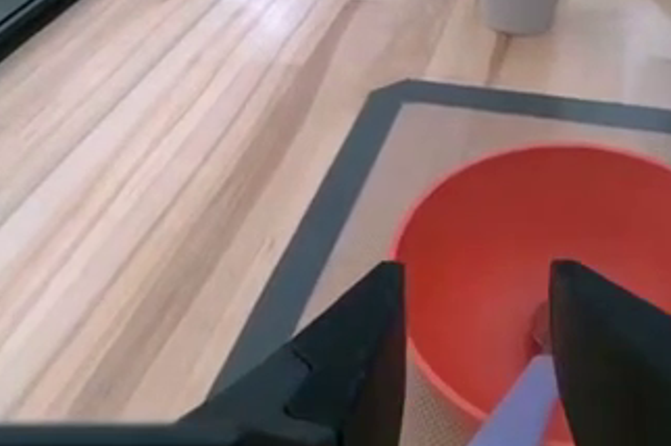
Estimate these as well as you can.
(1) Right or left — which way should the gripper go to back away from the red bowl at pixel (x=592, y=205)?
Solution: left
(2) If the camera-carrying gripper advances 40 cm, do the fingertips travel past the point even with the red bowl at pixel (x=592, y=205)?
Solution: yes
